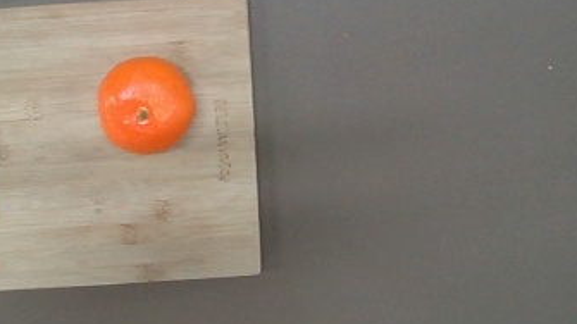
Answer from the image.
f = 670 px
<question>Can you estimate how wide the orange @ [147, 100] actually is? Answer in inches. Answer in JSON.</question>
<answer>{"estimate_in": 2.9}</answer>
